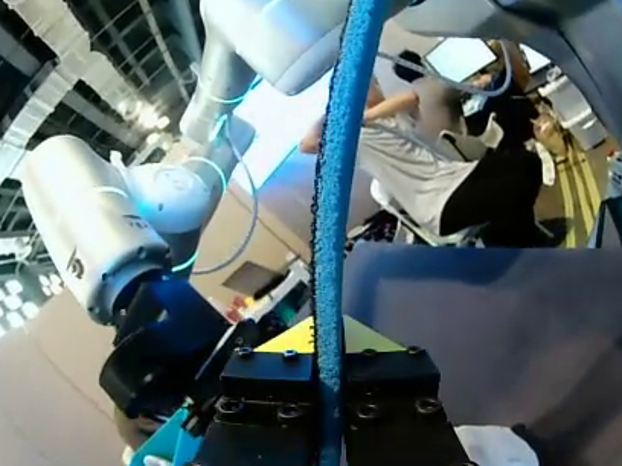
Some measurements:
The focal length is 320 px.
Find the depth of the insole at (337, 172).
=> 7 centimetres
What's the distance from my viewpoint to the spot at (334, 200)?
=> 7 centimetres
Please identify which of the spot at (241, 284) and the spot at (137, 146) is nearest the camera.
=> the spot at (241, 284)
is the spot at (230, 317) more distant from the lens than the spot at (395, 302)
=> yes
